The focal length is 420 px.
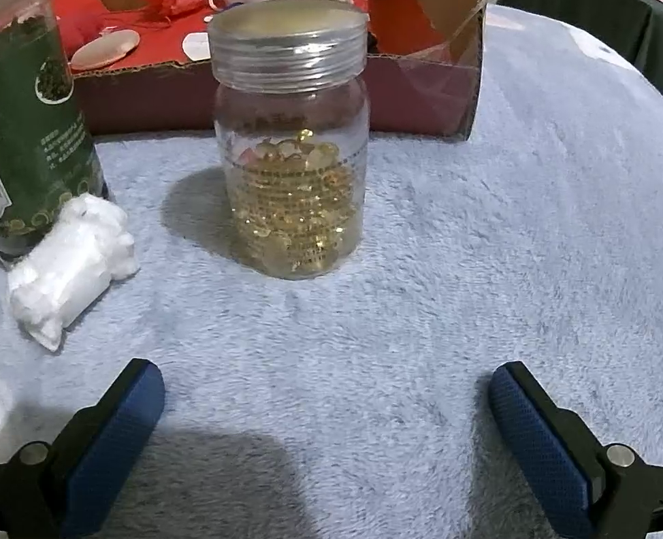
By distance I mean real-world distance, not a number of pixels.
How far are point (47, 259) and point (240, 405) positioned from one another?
74 millimetres

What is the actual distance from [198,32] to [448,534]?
0.33 m

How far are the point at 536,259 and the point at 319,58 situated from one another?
104mm

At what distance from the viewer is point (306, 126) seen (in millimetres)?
96

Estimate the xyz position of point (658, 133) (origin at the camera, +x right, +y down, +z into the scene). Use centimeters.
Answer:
(22.3, -8.8, 21.0)

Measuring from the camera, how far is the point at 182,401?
0.350ft

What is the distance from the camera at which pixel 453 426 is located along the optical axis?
0.339 feet

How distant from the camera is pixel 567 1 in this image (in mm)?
705

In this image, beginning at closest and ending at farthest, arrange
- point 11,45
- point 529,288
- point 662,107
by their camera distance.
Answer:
point 11,45 → point 529,288 → point 662,107

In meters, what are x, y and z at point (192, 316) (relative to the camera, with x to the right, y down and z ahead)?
(-0.043, 0.015, 0.124)

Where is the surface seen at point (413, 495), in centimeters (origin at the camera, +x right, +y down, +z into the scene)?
(2.0, 5.6, 9.2)

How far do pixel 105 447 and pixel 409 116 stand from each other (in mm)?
166

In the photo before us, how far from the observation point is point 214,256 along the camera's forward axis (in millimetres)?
139

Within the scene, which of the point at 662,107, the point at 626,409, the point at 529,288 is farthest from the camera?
the point at 662,107

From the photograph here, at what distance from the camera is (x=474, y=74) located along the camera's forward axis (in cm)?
15.1

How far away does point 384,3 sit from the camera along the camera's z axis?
310mm

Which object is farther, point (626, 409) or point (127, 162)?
point (127, 162)

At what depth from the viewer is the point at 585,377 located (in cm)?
11.0

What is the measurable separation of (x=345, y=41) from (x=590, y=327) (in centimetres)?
11.6

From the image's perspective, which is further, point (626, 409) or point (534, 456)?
point (626, 409)

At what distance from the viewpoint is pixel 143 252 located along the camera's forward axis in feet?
0.46

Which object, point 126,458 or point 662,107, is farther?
point 662,107

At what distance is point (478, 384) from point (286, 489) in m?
0.06
